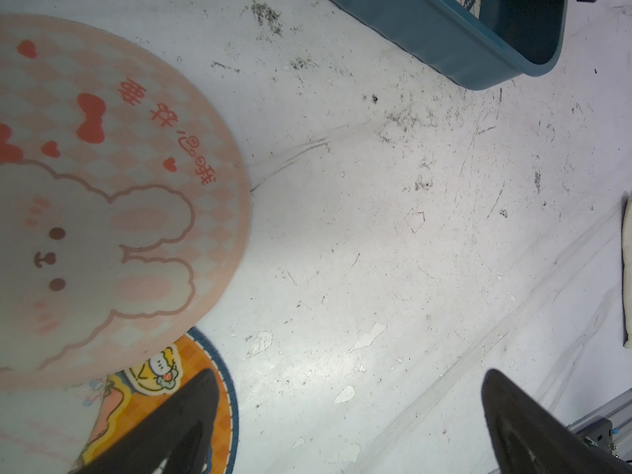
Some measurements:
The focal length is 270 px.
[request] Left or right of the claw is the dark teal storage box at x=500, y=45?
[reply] right
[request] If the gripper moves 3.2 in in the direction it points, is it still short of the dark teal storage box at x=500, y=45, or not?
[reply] Yep
